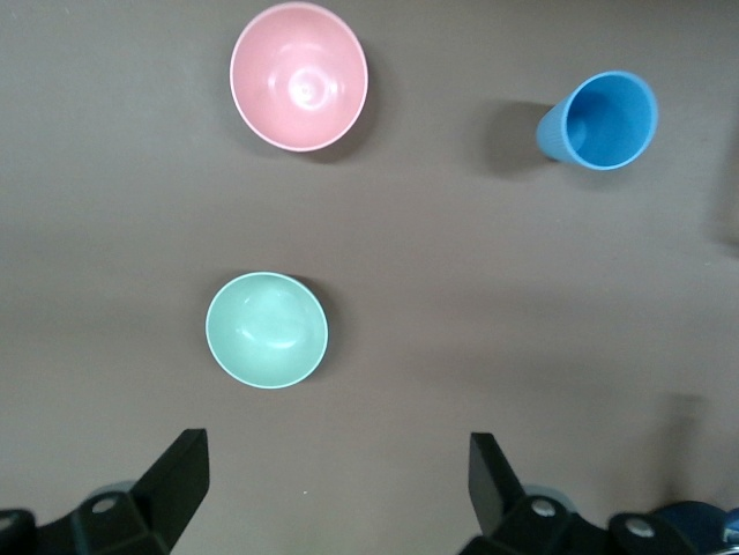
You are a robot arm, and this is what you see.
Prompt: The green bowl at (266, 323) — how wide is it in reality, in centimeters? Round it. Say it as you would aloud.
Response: fourteen centimetres

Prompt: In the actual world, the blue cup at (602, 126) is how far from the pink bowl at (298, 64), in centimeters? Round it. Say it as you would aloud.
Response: thirty-two centimetres

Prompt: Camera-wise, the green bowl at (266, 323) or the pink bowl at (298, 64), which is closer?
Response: the pink bowl

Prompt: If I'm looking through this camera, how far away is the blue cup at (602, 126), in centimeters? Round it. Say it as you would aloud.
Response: forty-six centimetres

